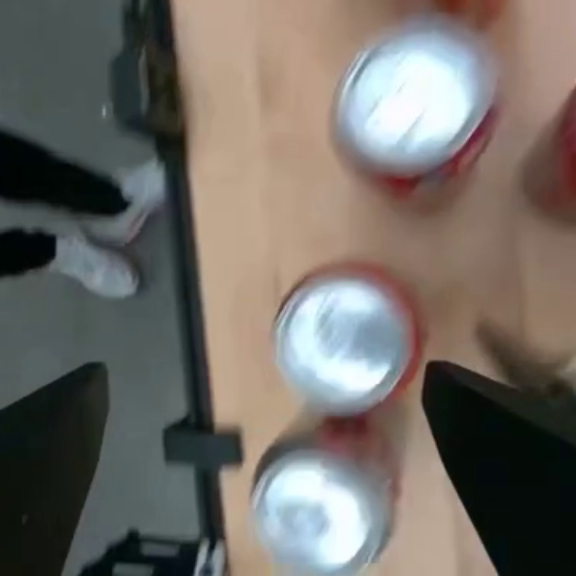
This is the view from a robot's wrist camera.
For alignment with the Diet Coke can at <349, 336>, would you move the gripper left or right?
Right.
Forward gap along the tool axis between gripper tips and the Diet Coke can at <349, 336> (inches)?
Roughly 3.6 in.
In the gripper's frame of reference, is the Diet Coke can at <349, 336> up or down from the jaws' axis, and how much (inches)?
Down: 1.3 in.
